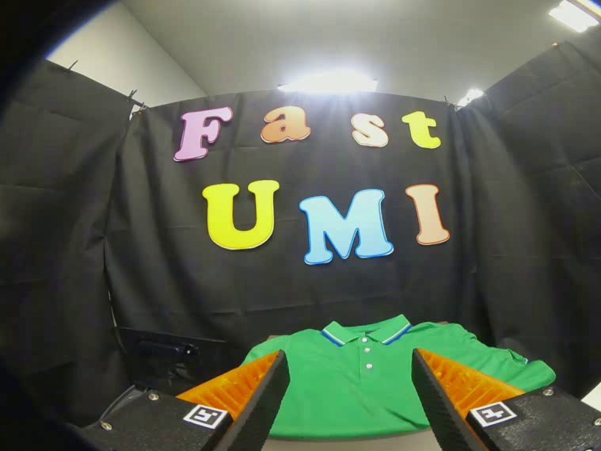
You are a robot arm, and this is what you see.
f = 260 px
What's the camera's distance to the green polo shirt seen at (356,385)? I need it in centimeters. Round it.
Answer:
25
Estimate the distance from the camera to point (173,377). I need it in centimeters. Round it.
Answer:
44
In this picture, how far from the camera is point (458,87)? I need it in centimeters. Round it.
Answer:
219
Please tell me the depth of point (199,415) as seen from the camera. I need it in centimeters. Round it.
Answer:
6
Estimate the real-world distance between point (173,377) and point (323,237). I need it in centimeters. Round it.
Answer:
77
Depth ordering question: point (323,237) in front of point (308,78) relative to the camera? Answer yes or no.
Answer:
yes
How far from point (199,415) is the green polo shirt seen at (356,385)? I need it in centimeters. Round it.
Answer:
26
Point (446,69): less than 450 cm from camera? Answer yes or no.
Answer:
yes
